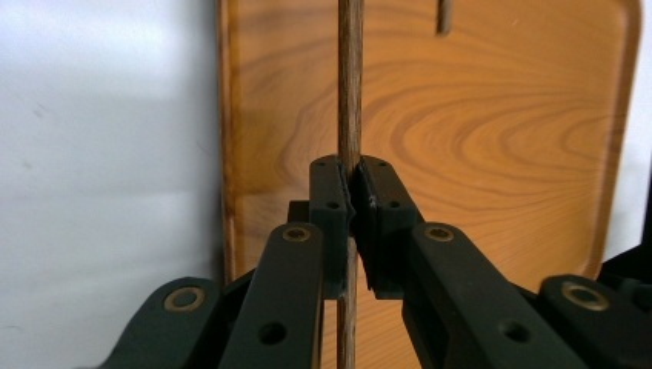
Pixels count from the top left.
can see the thin brown chopstick: yes
estimated depth of point (415, 152) (millimetres): 160
